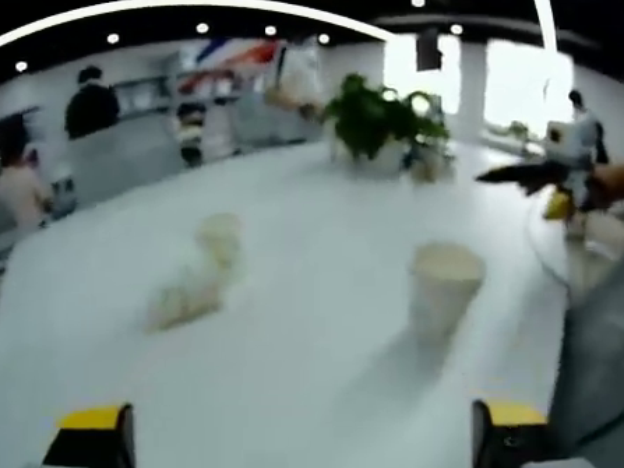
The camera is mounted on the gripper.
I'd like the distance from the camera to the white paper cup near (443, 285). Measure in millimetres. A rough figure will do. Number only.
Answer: 221
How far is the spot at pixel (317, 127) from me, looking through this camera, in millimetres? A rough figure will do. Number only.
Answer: 1547
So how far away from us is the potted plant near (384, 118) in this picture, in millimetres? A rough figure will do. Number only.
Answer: 752
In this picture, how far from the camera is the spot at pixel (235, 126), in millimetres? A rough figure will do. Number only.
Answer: 2527
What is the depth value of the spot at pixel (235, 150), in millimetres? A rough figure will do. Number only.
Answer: 2465
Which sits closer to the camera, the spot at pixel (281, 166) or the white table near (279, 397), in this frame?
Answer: white table near (279, 397)
